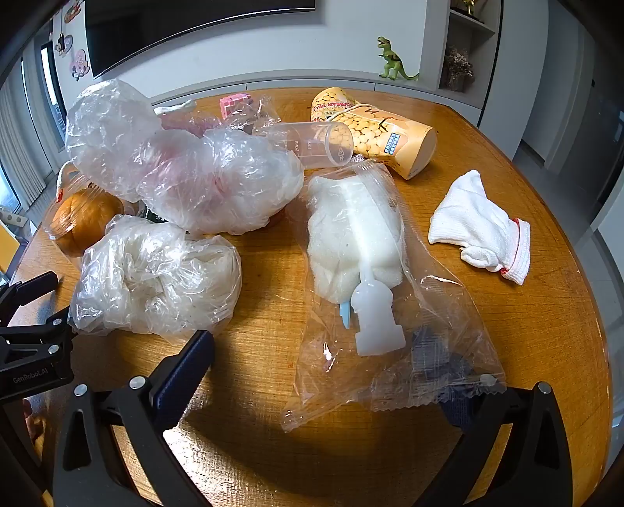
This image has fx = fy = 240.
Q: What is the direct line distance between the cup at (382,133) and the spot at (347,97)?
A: 9.9 centimetres.
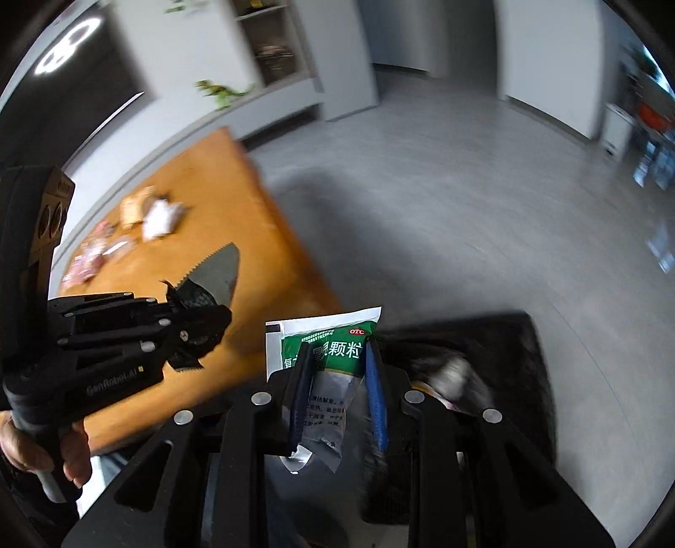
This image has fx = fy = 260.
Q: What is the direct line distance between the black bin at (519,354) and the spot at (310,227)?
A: 74.3 centimetres.
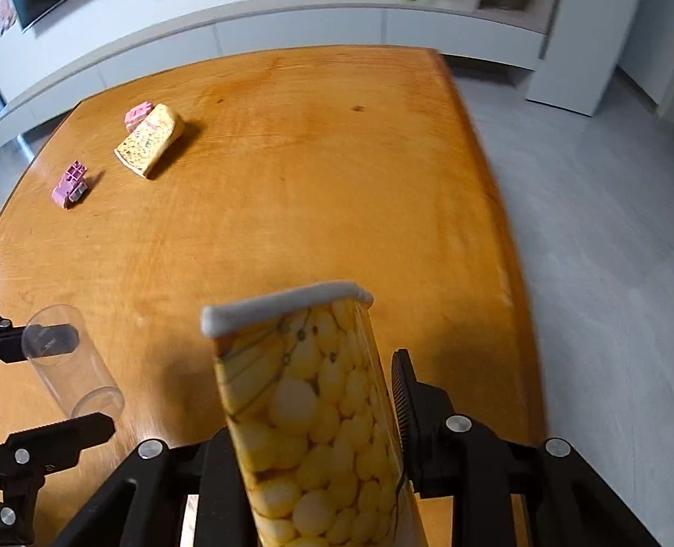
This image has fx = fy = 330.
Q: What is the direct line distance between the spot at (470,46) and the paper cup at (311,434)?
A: 133.1 centimetres.
